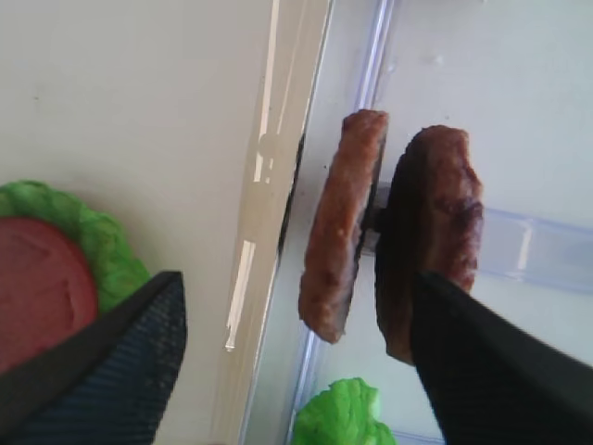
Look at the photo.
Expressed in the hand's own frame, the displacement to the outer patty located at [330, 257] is 0.010 m right, 0.004 m up and 0.017 m forward.
